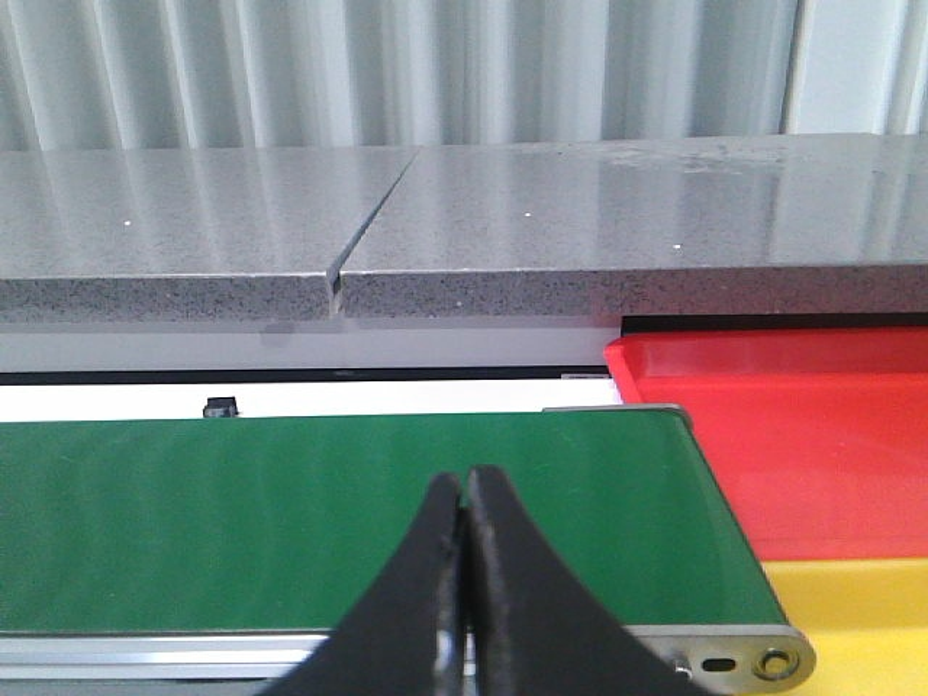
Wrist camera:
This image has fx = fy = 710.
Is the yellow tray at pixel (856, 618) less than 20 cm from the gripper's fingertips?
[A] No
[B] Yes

[A]

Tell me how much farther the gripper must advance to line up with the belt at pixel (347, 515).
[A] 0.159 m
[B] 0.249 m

[A]

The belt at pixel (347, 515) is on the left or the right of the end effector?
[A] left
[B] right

[A]

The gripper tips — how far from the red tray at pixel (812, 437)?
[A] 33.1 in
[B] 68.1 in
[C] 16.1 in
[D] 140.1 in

[C]

